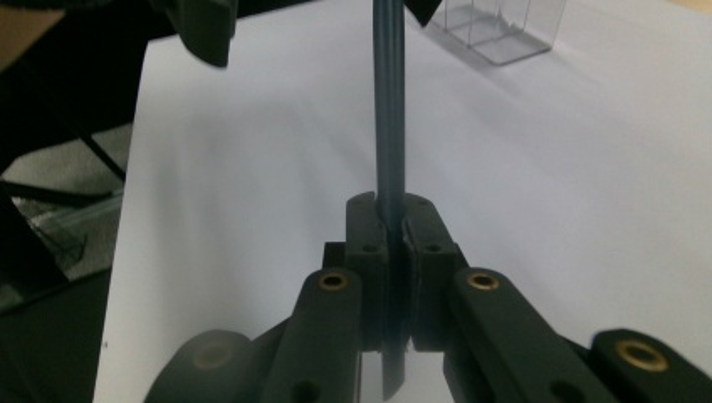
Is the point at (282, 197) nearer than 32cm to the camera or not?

Yes.

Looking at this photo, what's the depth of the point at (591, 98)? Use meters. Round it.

0.26

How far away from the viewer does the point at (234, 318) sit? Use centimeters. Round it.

18

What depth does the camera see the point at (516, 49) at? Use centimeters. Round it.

30

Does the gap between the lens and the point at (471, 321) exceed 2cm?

Yes.

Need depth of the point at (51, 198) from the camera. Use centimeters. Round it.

117

